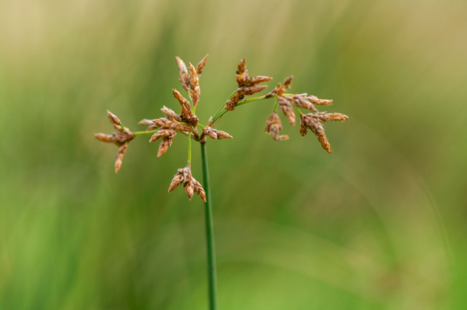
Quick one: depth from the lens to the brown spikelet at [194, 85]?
About 10.0 cm.
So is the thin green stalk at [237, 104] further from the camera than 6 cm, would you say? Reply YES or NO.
YES.
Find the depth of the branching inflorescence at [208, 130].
About 9.4 cm.
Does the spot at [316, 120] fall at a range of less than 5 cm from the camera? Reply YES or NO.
NO.
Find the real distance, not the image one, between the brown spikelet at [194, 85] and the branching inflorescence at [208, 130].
About 1.6 cm.
